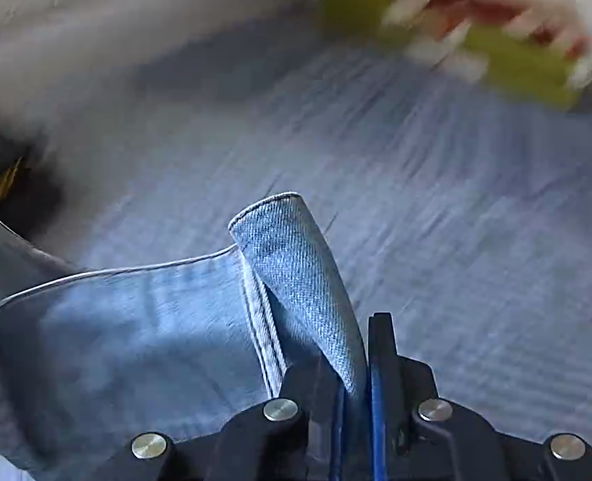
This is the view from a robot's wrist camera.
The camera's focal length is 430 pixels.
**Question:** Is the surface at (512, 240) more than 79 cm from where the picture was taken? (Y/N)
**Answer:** N

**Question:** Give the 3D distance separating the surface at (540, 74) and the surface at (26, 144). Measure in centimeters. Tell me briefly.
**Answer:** approx 118.7 cm

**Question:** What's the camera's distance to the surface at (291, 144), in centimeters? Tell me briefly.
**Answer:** 69.8 cm from the camera.

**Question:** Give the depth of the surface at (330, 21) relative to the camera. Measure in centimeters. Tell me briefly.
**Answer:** Close to 121.9 cm.

